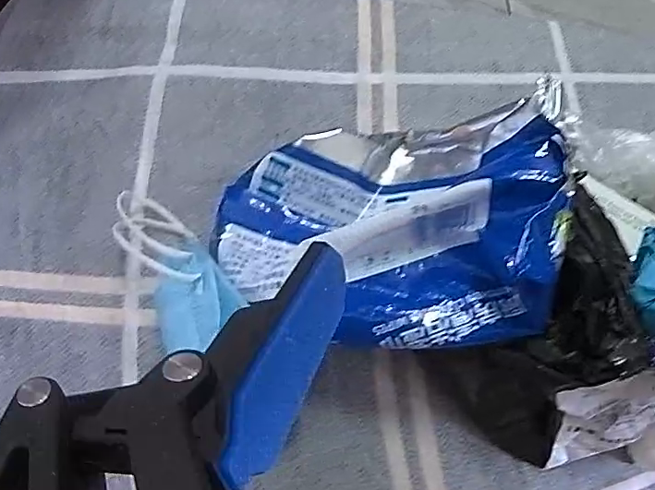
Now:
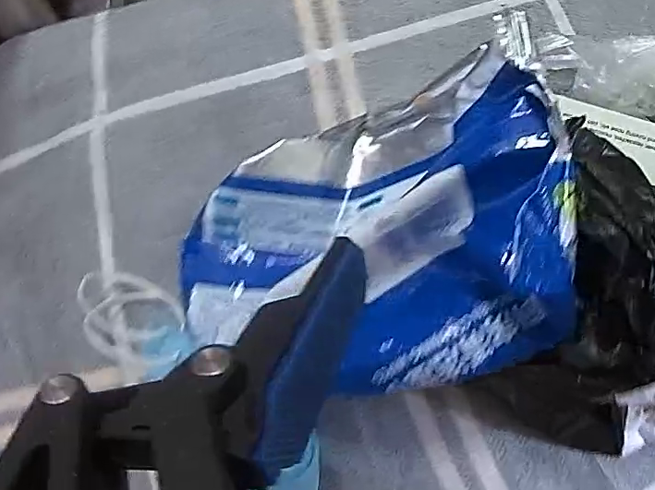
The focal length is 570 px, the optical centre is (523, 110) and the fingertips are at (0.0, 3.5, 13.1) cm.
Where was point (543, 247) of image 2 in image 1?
[539, 253]
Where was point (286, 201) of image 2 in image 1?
[329, 179]
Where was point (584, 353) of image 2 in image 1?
[547, 350]
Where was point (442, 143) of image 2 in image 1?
[468, 167]
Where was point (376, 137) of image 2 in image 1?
[411, 152]
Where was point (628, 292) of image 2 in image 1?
[590, 311]
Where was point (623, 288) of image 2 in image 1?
[587, 306]
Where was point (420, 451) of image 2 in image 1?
[375, 418]
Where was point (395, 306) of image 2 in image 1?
[405, 279]
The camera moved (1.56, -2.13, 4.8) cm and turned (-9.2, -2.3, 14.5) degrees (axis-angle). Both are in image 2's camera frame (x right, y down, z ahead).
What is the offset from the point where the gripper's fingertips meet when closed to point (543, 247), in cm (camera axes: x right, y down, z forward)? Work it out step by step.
Same point in image 1: (539, 253)
Lens distortion: small
Without the rotation = (539, 253) rotated by (9.2, 2.3, -14.5) degrees = (584, 149)
Disparity in y = 149 - 247 = -98 px
Pixels from centre = 149 - 110 = 39 px
Depth = (focal length * move down - pixels from centre * move ahead) / disparity = (570 * (-2.13) - 39 * 4.8) / (-98) = (-1214.1 - 187.2) / (-98) = -1401.3 / (-98) = 14.3 cm
Right of the camera = (x - centre x) * depth / focal length = (543 - 523) * 14.3 / 570 = 0.5 cm
Down from the camera = (y - centre y) * depth / focal length = (247 - 110) * 14.3 / 570 = 3.4 cm
From the fingertips = (right, down, depth) - fingertips = (0.5, 3.4, 14.3) - (0.0, 3.5, 13.1) = (0.5, -0.1, 1.2) cm
Between the fingers? maybe
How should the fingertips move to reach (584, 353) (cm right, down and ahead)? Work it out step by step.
Same point in image 1: (547, 350)
Lens distortion: significant, but it mostly cancels in the depth
Without the rotation = (547, 350) rotated by (9.2, 2.3, -14.5) degrees = (613, 234)
Disparity in y = 234 - 353 = -119 px
Pixels from centre = 234 - 110 = 124 px
Depth = (focal length * move down - pixels from centre * move ahead) / disparity = (570 * (-2.13) - 124 * 4.8) / (-119) = (-1214.1 - 595.2) / (-119) = -1809.3 / (-119) = 15.2 cm
Right of the camera ≈ 1.7 cm
Down from the camera ≈ 6.9 cm
From the fingertips = (right, down, depth) - fingertips = (1.7, 6.9, 15.2) - (0.0, 3.5, 13.1) = (1.7, 3.4, 2.1) cm
Between the fingers? no
